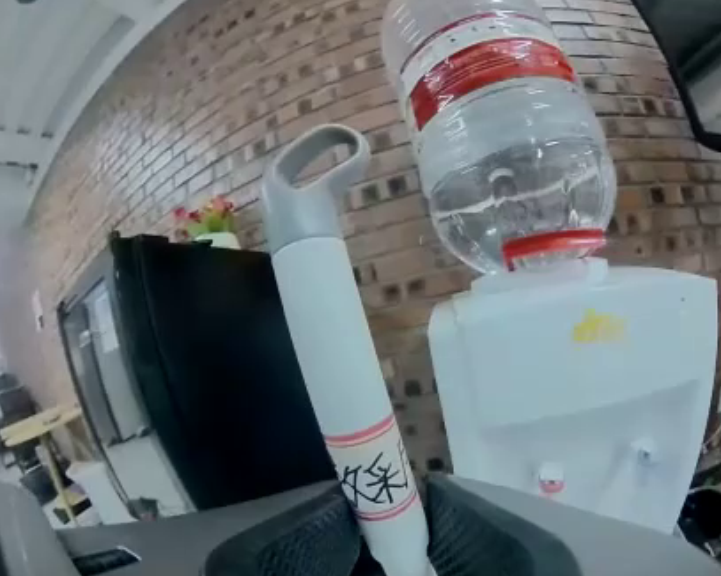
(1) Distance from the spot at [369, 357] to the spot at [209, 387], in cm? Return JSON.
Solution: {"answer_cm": 46.0}
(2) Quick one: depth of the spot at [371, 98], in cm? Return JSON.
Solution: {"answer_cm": 64.1}
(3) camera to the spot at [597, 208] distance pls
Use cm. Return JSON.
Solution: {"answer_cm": 22.4}
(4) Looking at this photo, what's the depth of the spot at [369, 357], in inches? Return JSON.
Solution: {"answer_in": 3.4}
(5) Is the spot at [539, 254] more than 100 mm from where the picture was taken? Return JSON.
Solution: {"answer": true}
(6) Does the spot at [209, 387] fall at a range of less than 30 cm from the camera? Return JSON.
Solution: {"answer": false}
